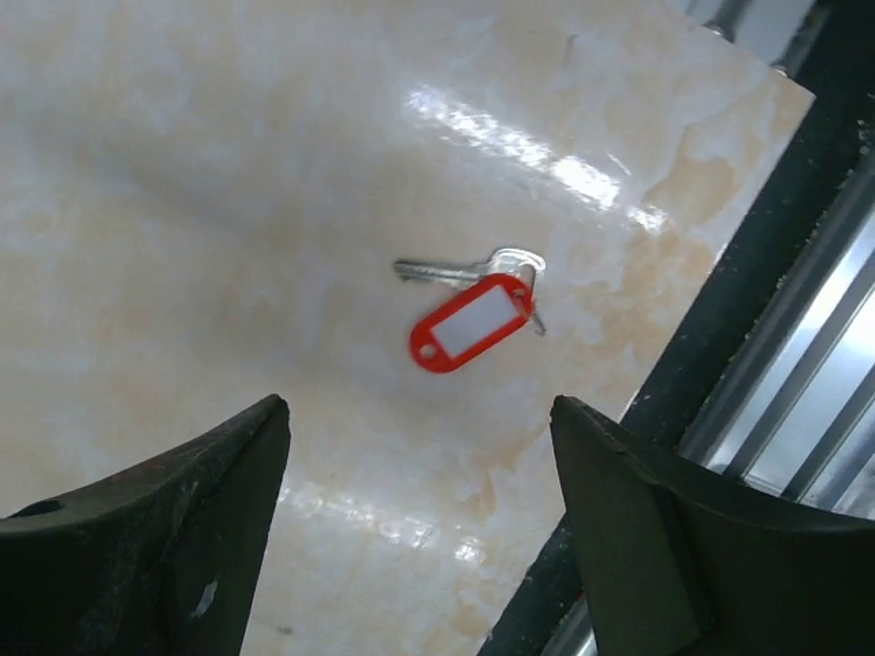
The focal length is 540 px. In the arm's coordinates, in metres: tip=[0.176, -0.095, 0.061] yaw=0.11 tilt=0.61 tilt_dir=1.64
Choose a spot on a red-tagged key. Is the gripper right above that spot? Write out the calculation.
Red-tagged key: pixel (490, 310)
Going straight down, the gripper lands at: (422, 352)
Offset right in the picture ≈ 0.025 m
Offset up in the picture ≈ 0.016 m
Picture right, in the arm's axes = (cos(yaw), sin(yaw)) = (cos(0.11), sin(0.11)) = (0.994, 0.110)
Picture up, in the arm's axes = (-sin(yaw), cos(yaw)) = (-0.110, 0.994)
Move = offset right · picture right + offset up · picture up = 0.025 · (0.994, 0.110) + 0.016 · (-0.110, 0.994) = (0.023, 0.019) m
Goal = tip + move = (0.176, -0.095) + (0.023, 0.019) = (0.199, -0.076) m
Length of the move = √(0.023² + 0.019²) = 0.030 m
Lined up (within 0.02 m)? 0.030 ≥ 0.02, so no
